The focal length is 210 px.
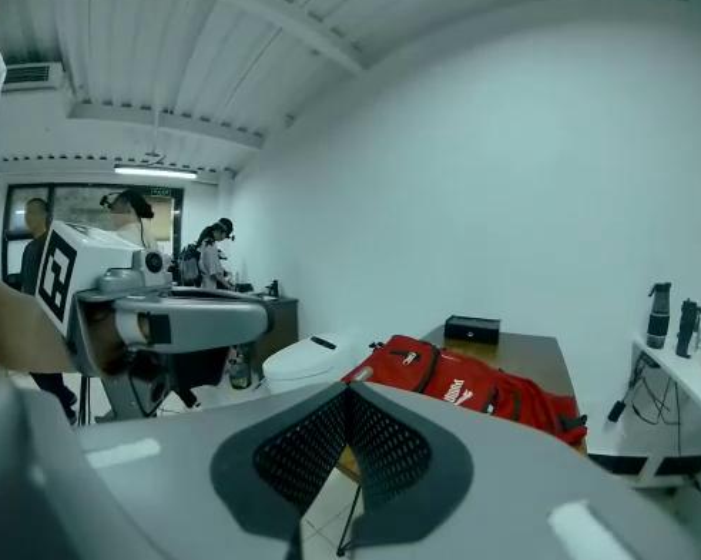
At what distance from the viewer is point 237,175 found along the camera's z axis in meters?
3.57

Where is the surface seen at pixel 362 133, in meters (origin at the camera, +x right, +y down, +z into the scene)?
(0.093, -1.134, 1.479)

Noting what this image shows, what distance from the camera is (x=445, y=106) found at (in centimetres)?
101.9

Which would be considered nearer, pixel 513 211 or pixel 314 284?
pixel 513 211

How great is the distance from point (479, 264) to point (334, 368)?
1100 mm

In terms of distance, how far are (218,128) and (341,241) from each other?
2.55 meters

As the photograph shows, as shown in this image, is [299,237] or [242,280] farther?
[242,280]

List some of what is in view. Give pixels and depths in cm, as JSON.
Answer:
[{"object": "backpack", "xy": [465, 384], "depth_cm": 38.0}]

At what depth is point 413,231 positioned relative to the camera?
1.26 m

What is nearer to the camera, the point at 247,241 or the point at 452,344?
the point at 452,344

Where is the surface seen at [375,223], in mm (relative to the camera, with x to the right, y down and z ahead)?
(172, -395, 1457)

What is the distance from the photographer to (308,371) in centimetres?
127.6

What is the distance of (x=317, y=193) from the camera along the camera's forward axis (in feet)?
6.21

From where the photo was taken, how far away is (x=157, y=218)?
138.82 inches

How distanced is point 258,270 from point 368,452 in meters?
3.08

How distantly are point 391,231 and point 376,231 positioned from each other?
0.12 meters

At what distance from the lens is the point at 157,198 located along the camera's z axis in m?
3.48

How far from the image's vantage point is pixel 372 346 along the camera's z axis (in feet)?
2.06
